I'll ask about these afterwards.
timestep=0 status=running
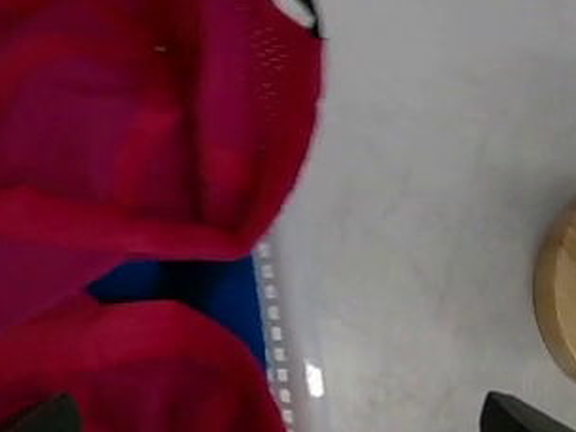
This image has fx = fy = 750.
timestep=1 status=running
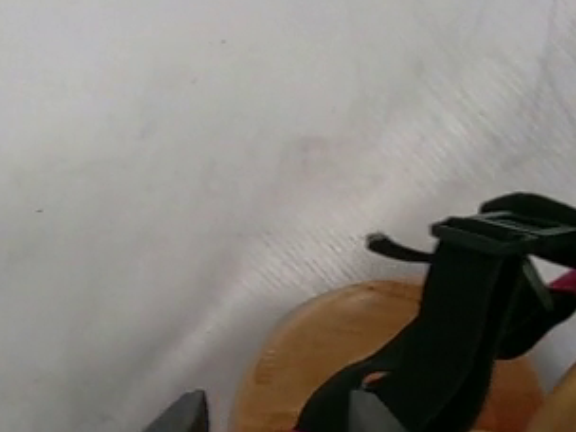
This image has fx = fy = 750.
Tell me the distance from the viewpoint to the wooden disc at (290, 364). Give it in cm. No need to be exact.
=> 32 centimetres
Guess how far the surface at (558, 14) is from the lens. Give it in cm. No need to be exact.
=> 41 centimetres
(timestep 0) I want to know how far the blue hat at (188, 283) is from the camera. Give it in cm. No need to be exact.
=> 37 centimetres
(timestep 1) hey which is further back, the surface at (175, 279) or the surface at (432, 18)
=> the surface at (432, 18)
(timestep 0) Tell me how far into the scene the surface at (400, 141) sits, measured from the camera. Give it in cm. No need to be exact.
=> 51 centimetres
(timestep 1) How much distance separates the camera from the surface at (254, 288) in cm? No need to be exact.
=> 34 centimetres
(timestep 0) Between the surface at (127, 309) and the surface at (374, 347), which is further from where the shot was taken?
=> the surface at (374, 347)
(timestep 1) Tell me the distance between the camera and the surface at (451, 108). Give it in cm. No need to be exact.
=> 39 centimetres
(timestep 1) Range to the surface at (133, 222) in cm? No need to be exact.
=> 34 centimetres
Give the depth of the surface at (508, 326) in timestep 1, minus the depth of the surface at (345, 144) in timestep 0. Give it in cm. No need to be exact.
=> -33 centimetres
